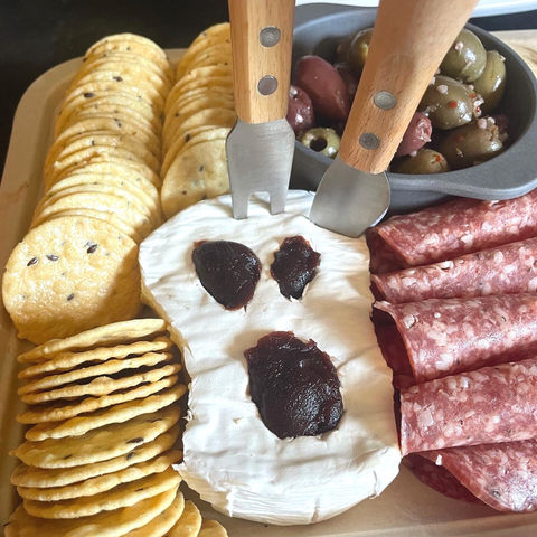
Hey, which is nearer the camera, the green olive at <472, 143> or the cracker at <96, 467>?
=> The cracker, I think.
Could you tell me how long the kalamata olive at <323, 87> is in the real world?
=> 0.03 m, roughly.
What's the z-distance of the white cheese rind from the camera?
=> About 0.25 m.
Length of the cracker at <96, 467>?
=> 0.05 m end to end.
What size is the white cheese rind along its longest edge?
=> I'd say 0.11 m.
